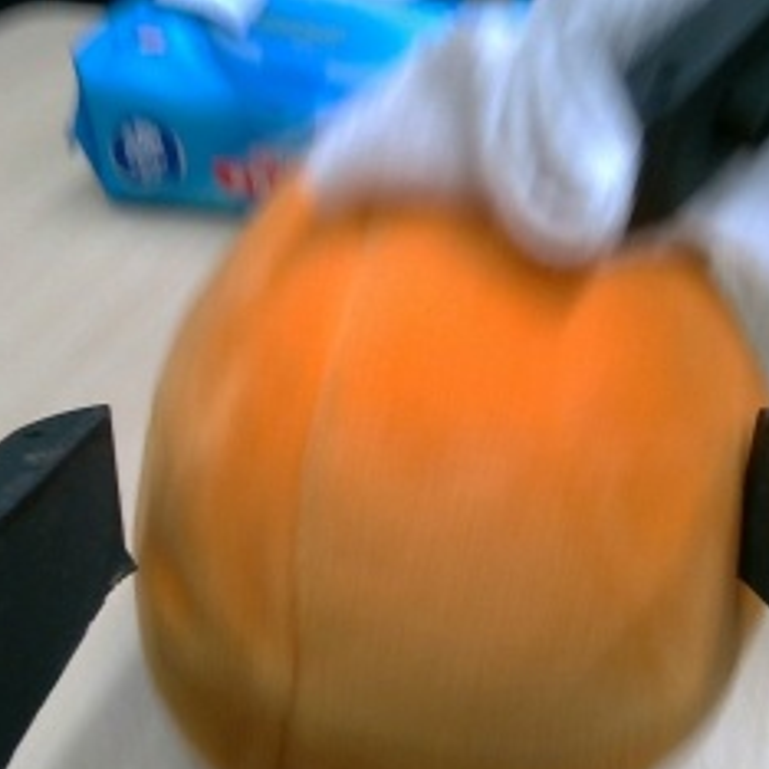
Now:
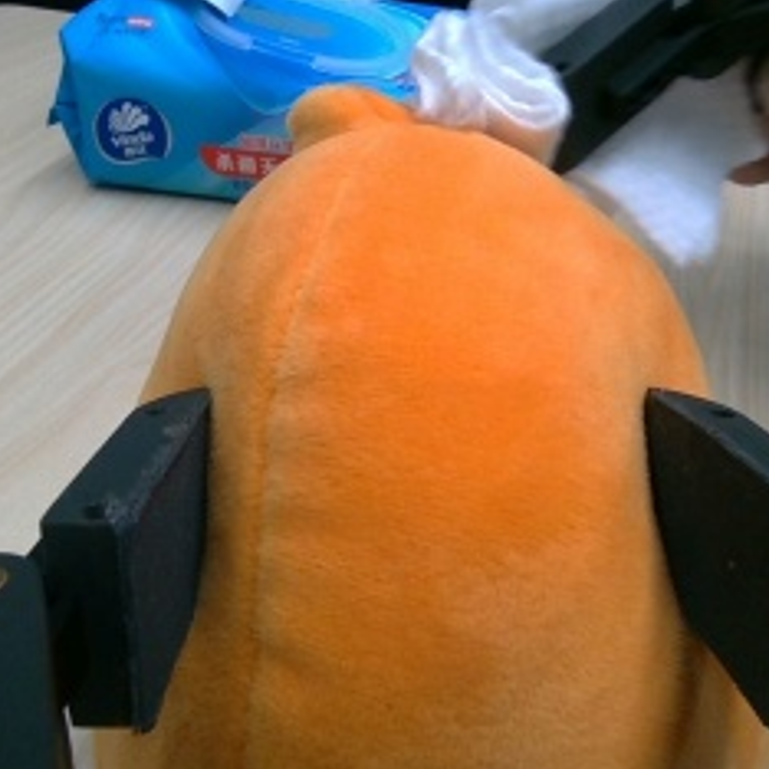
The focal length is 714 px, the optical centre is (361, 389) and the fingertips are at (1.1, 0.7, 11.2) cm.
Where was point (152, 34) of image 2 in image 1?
[164, 56]
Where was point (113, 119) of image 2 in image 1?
[128, 142]
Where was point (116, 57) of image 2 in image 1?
[129, 82]
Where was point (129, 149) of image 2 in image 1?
[145, 168]
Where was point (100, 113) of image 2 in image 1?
[115, 136]
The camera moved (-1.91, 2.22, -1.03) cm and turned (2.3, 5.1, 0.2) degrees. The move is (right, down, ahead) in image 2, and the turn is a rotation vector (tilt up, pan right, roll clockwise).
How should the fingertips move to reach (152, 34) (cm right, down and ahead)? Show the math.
In image 1: (164, 56)
Lens distortion: small
With the camera's turn undone = (164, 56) rotated by (-2.3, -5.1, -0.2) degrees = (97, 82)
Parallax in x = 97 - 152 = -55 px
Pixels from centre = 97 - 361 = -264 px
Depth = (focal length * move right - pixels from centre * move ahead) / parallax = (714 * (-1.91) - (-264) * (-1.03)) / (-55) = (-1363.74 - 271.92) / (-55) = -1635.66 / (-55) = 29.7 cm
Right of the camera: about -8.7 cm
Down from the camera: about -15.0 cm
From the fingertips = (right, down, depth) - fingertips = (-8.7, -15.0, 29.7) - (1.1, 0.7, 11.2) = (-9.8, -15.7, 18.5) cm
Between the fingers? no
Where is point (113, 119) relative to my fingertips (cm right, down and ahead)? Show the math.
In image 1: (128, 142)
Lens distortion: small
With the camera's turn undone = (128, 142) rotated by (-2.3, -5.1, -0.2) degrees = (58, 167)
Parallax in x = 58 - 113 = -55 px
Pixels from centre = 58 - 361 = -303 px
Depth = (focal length * move right - pixels from centre * move ahead) / parallax = (714 * (-1.91) - (-303) * (-1.03)) / (-55) = (-1363.74 - 312.09) / (-55) = -1675.83 / (-55) = 30.5 cm
Right of the camera = (x - centre x) * depth / focal length = (113 - 361) * 30.5 / 714 = -10.6 cm
Down from the camera = (y - centre y) * depth / focal length = (119 - 389) * 30.5 / 714 = -11.5 cm
From the fingertips = (right, down, depth) - fingertips = (-10.6, -11.5, 30.5) - (1.1, 0.7, 11.2) = (-11.7, -12.2, 19.3) cm
Between the fingers? no
